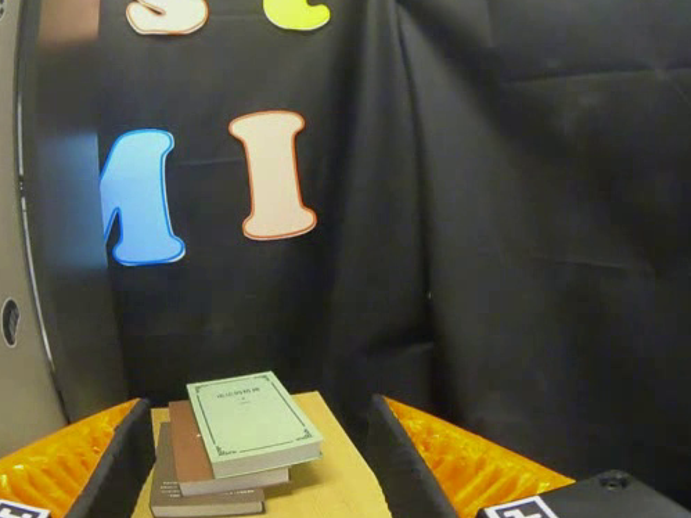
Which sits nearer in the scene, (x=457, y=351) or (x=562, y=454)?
(x=562, y=454)

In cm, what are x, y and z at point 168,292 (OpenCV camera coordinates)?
(-32.5, 7.6, 76.4)

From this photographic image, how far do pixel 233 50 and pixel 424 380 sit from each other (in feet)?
2.91

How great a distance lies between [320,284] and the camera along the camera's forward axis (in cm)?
90.6

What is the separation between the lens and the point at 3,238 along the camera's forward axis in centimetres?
26.3

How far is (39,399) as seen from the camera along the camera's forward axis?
0.967ft

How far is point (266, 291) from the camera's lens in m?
0.85

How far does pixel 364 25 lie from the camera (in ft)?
2.83

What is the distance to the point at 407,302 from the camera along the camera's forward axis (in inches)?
36.19

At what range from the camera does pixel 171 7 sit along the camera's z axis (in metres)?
0.70

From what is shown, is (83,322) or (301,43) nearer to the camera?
(83,322)

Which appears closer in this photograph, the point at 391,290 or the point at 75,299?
the point at 75,299

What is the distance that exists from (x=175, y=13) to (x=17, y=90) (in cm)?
58.8

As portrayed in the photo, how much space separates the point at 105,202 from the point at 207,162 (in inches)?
8.18

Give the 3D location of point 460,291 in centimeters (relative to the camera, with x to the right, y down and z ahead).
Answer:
(22.7, 7.4, 84.0)

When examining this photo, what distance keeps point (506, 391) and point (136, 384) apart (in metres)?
0.71

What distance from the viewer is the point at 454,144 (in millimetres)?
811

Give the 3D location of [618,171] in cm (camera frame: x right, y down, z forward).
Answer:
(43.5, -13.9, 58.1)

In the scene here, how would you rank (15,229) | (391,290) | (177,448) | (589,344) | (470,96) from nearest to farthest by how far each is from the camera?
(15,229) → (177,448) → (589,344) → (470,96) → (391,290)

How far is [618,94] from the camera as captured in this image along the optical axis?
21.68 inches

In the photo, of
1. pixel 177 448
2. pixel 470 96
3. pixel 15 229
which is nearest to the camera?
pixel 15 229

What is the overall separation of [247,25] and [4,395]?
86.1 centimetres

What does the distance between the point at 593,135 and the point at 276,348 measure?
2.440ft
